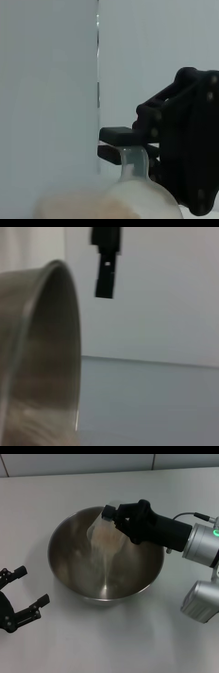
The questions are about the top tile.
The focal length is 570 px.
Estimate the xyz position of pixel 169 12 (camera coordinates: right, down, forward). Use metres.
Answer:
(0.091, -0.149, 0.898)

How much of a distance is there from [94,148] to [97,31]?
0.193 meters

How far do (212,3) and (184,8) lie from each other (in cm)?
4.3

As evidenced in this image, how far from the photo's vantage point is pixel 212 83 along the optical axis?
13.95 inches

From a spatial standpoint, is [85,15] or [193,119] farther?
[85,15]

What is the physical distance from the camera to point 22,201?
2.533 feet

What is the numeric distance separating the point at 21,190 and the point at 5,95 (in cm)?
13.3

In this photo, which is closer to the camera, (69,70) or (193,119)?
(193,119)

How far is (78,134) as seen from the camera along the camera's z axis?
0.903 metres

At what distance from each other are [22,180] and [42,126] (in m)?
0.088

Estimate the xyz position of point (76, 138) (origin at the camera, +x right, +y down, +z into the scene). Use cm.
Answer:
(-5.1, 4.5, 89.7)

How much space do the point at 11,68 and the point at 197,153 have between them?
0.433m

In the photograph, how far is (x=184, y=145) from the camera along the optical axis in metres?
0.359

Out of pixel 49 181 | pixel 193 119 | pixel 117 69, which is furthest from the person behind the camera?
pixel 117 69

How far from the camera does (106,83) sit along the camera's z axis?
0.954 metres

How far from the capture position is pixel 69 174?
2.883 ft

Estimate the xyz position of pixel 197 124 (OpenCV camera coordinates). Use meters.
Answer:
(0.053, 0.009, 0.356)

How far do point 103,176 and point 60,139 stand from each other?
143mm

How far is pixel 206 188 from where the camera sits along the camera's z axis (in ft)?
1.200

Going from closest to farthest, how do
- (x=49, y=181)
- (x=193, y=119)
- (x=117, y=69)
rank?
(x=193, y=119) → (x=49, y=181) → (x=117, y=69)

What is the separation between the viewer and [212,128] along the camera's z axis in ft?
1.180

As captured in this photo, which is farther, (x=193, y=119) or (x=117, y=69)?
(x=117, y=69)

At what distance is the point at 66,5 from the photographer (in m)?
0.860
